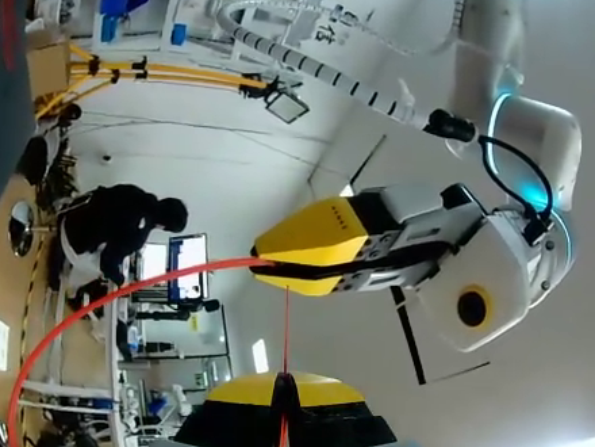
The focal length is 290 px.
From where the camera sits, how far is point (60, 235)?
126.3cm

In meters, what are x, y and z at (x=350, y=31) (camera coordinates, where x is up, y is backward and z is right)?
(1.543, -1.887, 0.438)

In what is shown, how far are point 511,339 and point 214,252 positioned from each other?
394.7cm

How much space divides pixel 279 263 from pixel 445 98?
1.999 m

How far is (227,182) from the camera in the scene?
119.87 inches

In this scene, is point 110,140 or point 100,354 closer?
point 110,140

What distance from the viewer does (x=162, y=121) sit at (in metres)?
2.172

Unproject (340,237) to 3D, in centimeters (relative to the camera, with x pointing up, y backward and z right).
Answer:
(-0.6, -12.4, 1.9)

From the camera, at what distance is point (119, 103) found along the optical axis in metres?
1.871

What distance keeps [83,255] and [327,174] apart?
7.786 ft

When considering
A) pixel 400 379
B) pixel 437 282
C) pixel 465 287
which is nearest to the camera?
pixel 465 287

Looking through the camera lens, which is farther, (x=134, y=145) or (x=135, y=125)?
(x=134, y=145)

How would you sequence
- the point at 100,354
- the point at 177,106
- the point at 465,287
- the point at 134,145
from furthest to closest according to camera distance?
1. the point at 100,354
2. the point at 134,145
3. the point at 177,106
4. the point at 465,287

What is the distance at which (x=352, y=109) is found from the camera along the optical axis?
2586mm

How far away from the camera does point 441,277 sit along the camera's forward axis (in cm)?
17.3

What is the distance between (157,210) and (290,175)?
1.870 meters

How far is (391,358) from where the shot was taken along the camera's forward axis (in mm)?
1907

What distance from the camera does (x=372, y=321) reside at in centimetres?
216.2

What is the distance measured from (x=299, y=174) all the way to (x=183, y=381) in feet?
15.268

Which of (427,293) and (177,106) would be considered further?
(177,106)

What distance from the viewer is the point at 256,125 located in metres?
2.513

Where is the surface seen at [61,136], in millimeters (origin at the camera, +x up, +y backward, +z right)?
(804, -1722, -1977)

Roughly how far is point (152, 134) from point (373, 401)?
3021 mm
